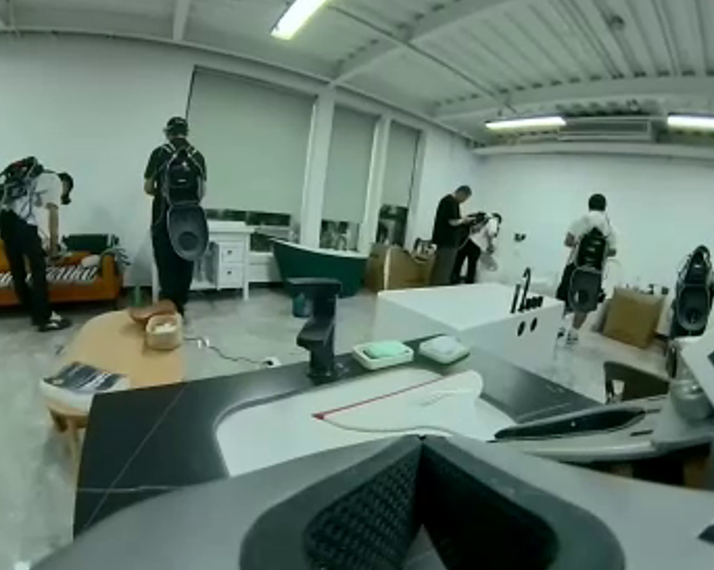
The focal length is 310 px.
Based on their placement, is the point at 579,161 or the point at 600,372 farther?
the point at 579,161

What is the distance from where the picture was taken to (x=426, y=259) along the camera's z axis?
14.611 feet

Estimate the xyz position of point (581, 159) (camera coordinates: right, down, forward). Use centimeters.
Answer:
(312.5, -182.8, 359.9)

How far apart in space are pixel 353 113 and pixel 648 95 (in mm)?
3511

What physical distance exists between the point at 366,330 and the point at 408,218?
8.742 ft

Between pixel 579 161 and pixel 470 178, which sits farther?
pixel 470 178

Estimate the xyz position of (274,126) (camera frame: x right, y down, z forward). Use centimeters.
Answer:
(-105.3, -193.2, 366.3)

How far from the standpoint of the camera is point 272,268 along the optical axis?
3758 mm

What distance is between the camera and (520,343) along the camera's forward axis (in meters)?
1.900

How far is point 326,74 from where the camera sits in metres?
3.437

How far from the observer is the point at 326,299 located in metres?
0.550

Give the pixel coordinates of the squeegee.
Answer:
[418,404]

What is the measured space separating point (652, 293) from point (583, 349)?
1520mm

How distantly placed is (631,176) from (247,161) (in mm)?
4926

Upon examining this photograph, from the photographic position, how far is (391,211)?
15.774ft

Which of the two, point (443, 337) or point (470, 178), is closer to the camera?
point (443, 337)

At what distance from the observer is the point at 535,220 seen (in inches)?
166.37

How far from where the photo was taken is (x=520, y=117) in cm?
325.8
